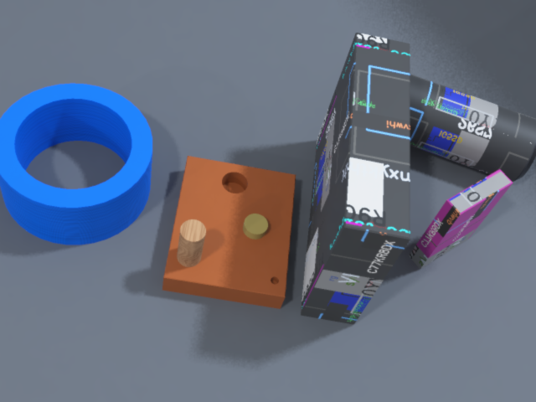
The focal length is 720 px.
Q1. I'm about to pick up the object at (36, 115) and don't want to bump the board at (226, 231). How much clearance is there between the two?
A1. roughly 0.02 m

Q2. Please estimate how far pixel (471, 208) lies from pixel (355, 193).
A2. roughly 0.11 m

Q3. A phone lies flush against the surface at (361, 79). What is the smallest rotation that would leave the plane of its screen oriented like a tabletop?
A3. roughly 0 deg

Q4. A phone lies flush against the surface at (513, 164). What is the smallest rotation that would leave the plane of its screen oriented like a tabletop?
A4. roughly 74 deg

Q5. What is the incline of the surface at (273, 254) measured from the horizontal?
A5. roughly 0 deg

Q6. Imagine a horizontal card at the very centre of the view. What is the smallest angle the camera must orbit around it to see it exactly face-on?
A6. roughly 35 deg

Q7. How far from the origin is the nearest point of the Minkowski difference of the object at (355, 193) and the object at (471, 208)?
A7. roughly 0.04 m

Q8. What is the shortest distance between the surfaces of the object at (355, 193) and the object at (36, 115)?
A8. roughly 0.12 m

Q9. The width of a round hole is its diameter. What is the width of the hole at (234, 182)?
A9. roughly 0.02 m

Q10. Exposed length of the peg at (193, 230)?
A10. roughly 0.03 m

